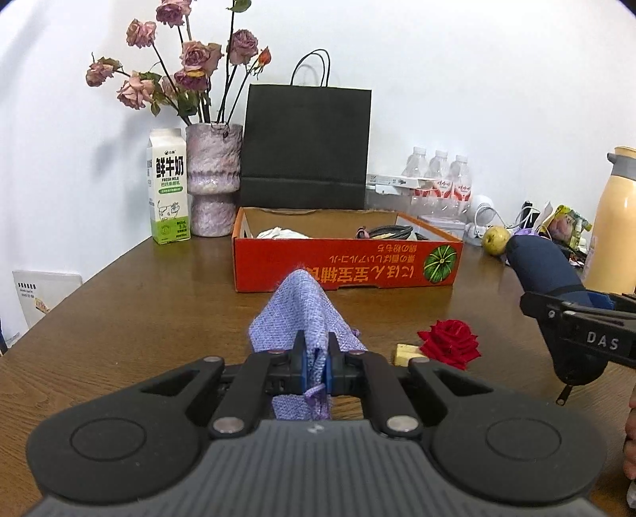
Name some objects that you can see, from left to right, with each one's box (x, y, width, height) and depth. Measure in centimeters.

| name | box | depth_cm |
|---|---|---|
| dried pink rose | [117, 72, 38, 38] | 37.7 |
| milk carton | [147, 128, 43, 116] | 48.9 |
| dried pink rose | [175, 69, 33, 22] | 41.9 |
| dried pink rose | [180, 41, 43, 36] | 38.1 |
| dried pink rose | [229, 29, 29, 36] | 40.5 |
| red cardboard box | [232, 208, 231, 85] | 36.5 |
| black paper bag | [240, 85, 131, 125] | 55.6 |
| yellow sponge | [394, 344, 32, 23] | 24.4 |
| clear plastic bottle | [402, 147, 26, 30] | 66.5 |
| red rose | [418, 320, 63, 50] | 22.6 |
| clear plastic bottle | [428, 150, 25, 68] | 67.6 |
| clear plastic bottle | [450, 155, 22, 66] | 66.9 |
| yellow pear | [482, 226, 29, 30] | 58.3 |

